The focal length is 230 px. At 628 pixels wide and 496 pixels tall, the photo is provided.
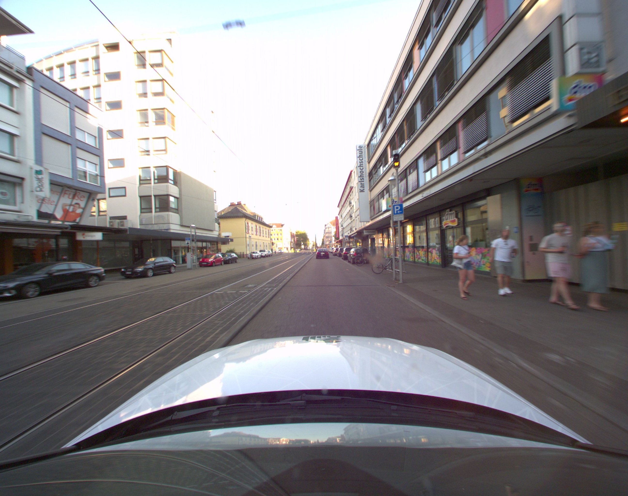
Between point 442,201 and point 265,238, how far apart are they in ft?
201

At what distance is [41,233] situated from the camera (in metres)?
12.6

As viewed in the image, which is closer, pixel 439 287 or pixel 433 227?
pixel 439 287

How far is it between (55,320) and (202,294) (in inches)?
136

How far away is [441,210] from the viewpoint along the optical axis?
12866 millimetres

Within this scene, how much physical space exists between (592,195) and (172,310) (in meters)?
11.7

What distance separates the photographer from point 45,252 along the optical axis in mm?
15982

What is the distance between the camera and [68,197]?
1633cm

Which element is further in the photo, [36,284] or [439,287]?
[36,284]

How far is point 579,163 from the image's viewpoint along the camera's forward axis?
21.9ft

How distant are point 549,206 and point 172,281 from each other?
1770 cm

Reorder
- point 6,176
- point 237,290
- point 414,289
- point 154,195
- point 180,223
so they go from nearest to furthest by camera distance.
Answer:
point 414,289 → point 237,290 → point 6,176 → point 154,195 → point 180,223

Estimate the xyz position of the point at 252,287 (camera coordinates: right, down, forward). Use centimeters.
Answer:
(-258, 159, 918)

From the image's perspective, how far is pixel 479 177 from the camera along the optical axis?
7.58m

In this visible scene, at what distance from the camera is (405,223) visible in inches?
716

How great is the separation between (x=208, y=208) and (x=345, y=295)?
1289 inches

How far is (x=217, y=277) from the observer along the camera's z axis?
1401 cm

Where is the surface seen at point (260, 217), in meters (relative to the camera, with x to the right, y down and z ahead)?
(-16.91, -8.35, 68.31)

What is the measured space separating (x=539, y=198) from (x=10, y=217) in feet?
80.7

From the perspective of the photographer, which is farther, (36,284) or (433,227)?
(433,227)

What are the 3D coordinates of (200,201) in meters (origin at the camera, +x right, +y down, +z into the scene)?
(-16.23, -6.20, 32.40)

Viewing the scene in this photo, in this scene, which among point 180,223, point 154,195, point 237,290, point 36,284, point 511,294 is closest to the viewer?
point 511,294

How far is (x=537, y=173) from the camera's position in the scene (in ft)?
25.1
